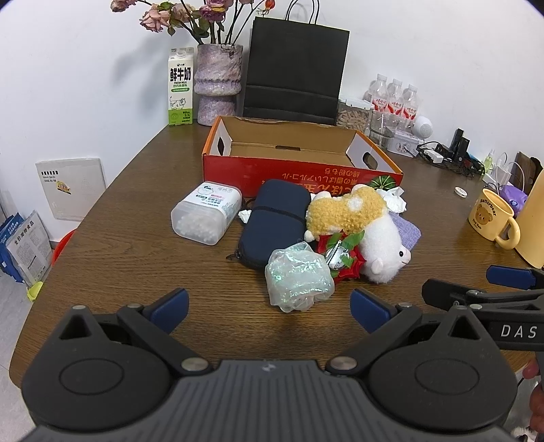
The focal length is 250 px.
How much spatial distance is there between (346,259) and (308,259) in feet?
0.20

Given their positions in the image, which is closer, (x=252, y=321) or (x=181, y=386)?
(x=181, y=386)

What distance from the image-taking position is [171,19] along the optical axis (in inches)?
16.67

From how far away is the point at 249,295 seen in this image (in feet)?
0.85

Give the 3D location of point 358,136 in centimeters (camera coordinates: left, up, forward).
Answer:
(-20.8, 21.4, 54.6)

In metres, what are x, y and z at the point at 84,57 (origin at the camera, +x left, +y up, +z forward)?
(0.648, 0.594, 0.555)

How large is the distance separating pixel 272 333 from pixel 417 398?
0.20m

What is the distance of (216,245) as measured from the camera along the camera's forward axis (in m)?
0.31

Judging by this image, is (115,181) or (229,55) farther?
(229,55)

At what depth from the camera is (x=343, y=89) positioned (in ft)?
2.29

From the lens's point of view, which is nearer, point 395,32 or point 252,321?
point 252,321

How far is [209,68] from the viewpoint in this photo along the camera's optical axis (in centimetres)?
55.1

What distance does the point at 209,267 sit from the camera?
11.07 inches

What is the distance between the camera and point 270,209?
31.1 centimetres

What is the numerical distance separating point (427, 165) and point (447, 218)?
1.051ft

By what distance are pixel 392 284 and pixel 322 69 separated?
0.56 metres

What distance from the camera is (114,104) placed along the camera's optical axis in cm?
68.9
